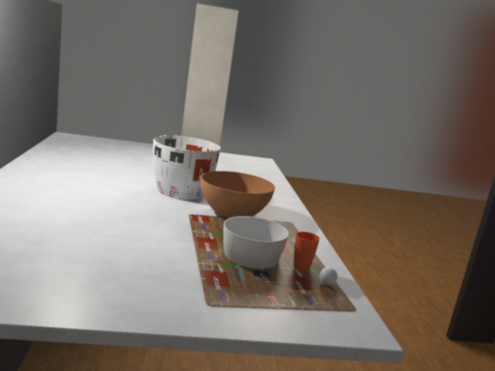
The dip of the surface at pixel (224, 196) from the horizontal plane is 78 deg.
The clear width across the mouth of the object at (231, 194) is 21.7 cm.
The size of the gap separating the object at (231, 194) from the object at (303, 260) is 23.1 cm.
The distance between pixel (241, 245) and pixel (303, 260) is 15.1 cm.
